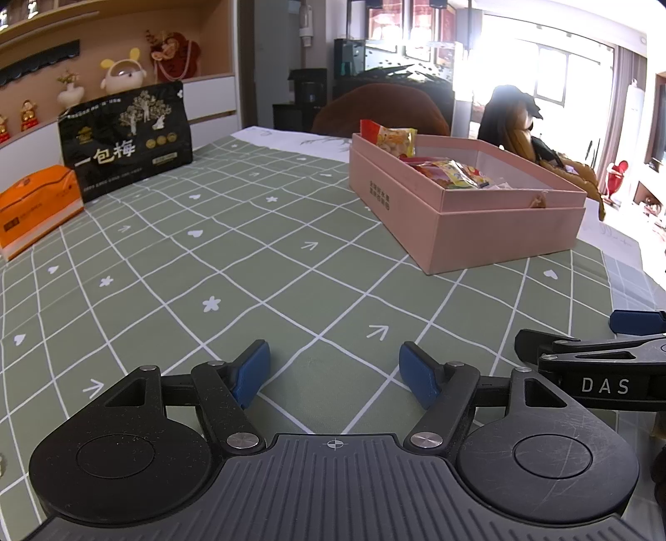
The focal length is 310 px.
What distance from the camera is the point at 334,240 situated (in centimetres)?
26.6

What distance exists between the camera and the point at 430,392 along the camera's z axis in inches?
4.19

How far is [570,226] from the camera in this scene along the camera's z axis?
0.243 m

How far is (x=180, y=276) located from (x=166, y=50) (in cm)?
154.3

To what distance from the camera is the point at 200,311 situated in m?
0.191

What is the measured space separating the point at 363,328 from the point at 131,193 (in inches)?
16.10

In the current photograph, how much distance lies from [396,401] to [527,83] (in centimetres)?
510.4

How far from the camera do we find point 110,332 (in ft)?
0.555

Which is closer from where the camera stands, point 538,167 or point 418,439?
point 418,439

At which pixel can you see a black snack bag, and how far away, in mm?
[125, 141], 395 mm

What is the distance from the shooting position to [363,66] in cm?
199.9

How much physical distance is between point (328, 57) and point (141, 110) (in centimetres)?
209.5

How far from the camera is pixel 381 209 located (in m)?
0.287

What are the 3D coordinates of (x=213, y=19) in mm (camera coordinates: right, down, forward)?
(-592, -1263, 1061)

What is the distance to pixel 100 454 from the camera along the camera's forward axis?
0.147 ft

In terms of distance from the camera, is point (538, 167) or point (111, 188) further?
point (111, 188)

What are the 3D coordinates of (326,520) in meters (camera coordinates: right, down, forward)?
(-0.001, 0.040, 0.039)

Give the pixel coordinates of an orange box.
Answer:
(38, 204)

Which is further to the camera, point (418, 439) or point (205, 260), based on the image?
point (205, 260)
